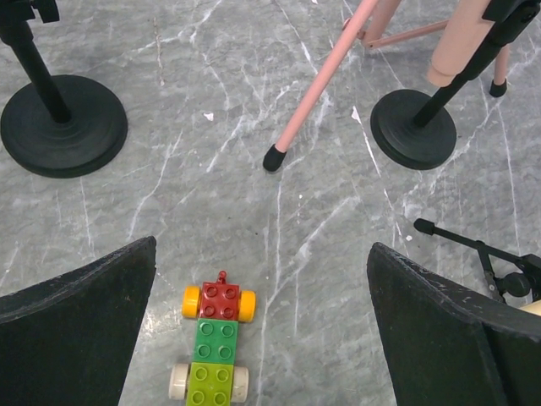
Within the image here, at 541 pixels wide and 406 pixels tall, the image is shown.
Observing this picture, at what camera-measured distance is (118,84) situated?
0.407 meters

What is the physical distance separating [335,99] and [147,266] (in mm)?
371

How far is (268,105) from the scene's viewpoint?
432 millimetres

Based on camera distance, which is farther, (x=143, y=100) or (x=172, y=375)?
(x=143, y=100)

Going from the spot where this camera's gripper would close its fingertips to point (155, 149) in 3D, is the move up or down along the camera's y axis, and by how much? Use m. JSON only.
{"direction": "up", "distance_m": 0.075}

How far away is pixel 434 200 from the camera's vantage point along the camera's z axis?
42.3 centimetres

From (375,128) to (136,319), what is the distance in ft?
1.239

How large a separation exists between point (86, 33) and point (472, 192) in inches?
19.52

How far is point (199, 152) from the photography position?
393 mm

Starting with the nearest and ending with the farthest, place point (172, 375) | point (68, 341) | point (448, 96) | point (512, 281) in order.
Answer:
point (68, 341) → point (172, 375) → point (512, 281) → point (448, 96)

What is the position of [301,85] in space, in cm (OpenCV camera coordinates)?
(3.8, -14.5, 45.2)

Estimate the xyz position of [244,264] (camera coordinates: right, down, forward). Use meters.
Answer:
(-0.025, 0.060, 0.356)

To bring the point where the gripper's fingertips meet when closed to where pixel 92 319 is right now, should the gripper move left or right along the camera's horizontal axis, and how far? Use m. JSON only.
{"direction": "left", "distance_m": 0.044}

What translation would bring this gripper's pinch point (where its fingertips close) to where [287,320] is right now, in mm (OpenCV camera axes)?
(20, 92, 194)

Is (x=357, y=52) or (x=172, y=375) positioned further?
(x=357, y=52)

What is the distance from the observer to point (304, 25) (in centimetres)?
49.3

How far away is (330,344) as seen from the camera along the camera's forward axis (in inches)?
13.44

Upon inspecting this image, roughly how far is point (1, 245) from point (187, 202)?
166mm

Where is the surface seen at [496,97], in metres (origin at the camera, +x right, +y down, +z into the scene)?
(0.319, -0.149, 0.507)

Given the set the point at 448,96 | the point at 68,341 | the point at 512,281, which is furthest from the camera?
the point at 448,96

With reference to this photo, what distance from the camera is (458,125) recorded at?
47.4cm

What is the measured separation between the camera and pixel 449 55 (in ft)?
1.034

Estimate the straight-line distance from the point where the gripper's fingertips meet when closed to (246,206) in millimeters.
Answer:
231

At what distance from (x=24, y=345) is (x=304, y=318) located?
297mm

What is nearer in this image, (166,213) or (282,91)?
(166,213)

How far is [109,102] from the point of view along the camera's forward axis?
15.00 inches

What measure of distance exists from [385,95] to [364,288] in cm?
24.3
